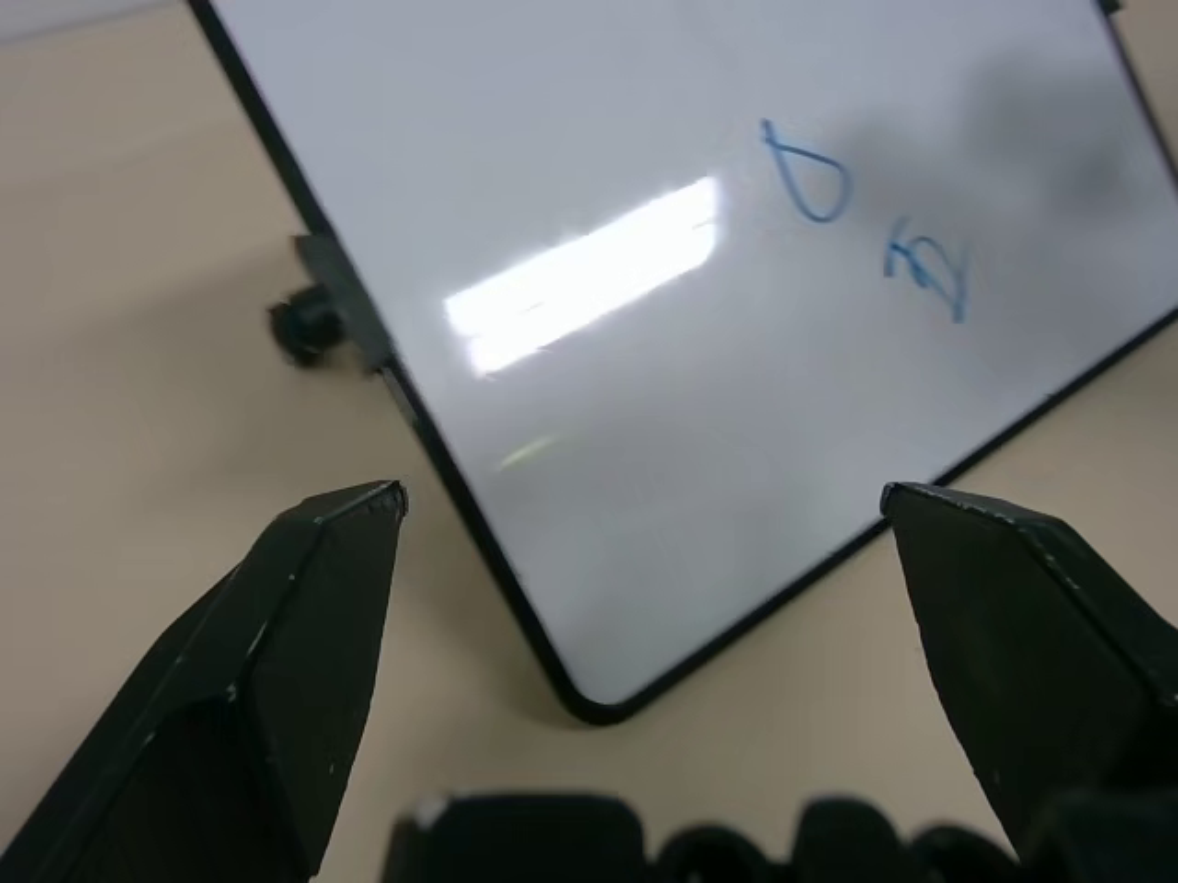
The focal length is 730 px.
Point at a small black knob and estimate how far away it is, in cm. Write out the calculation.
Position in the image: (304, 326)
Opposite edges: (276, 343), (335, 314)
Apparent size = √((335 − 276)² + (343 − 314)²) = 66 px
Physical size ≈ 1.4 cm
Depth = focal length × physical size ÷ apparent size = 730 × 1.4 ÷ 66 = 15.5 cm
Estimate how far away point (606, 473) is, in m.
0.175
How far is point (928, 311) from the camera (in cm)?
21.4
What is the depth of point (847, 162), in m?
0.210
